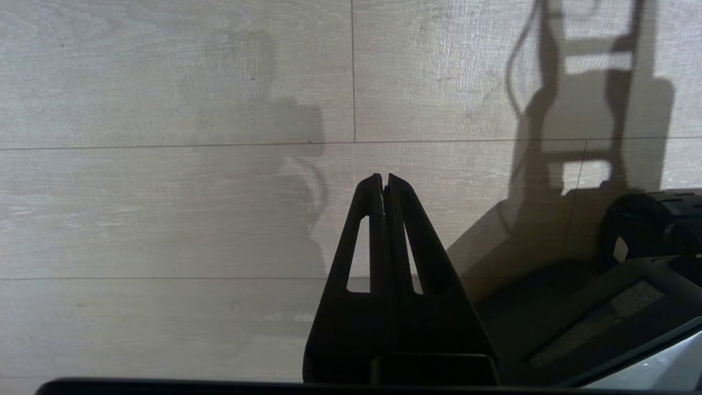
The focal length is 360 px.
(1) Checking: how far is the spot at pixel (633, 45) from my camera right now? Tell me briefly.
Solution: The spot at pixel (633, 45) appears at a camera distance of 39.1 cm.
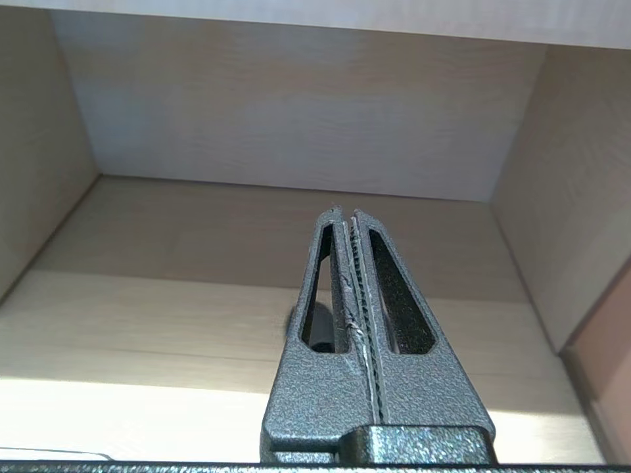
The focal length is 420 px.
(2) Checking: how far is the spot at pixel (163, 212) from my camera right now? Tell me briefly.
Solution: The spot at pixel (163, 212) appears at a camera distance of 113.5 cm.
